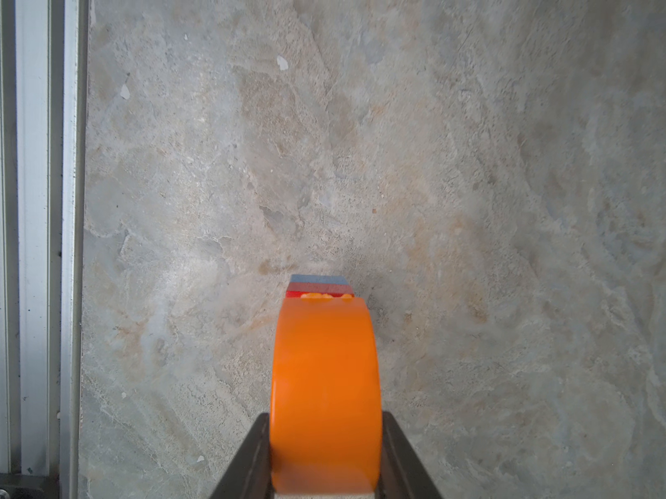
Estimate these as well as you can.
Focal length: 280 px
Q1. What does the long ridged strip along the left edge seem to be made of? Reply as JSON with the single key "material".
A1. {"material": "metal"}

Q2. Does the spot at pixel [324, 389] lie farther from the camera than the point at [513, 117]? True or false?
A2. false

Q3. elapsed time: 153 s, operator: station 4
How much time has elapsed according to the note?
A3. 153 seconds

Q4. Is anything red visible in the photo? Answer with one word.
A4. Yes

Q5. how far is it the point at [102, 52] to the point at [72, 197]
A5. approx. 9.8cm

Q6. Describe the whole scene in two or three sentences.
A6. The view looks down on a mottled grey surface with brownish patches, like stone. A smooth, curved orange piece sits near the bottom centre, with dark gripper fingers on either side of it. A long straight strip with grooves runs down the left side.

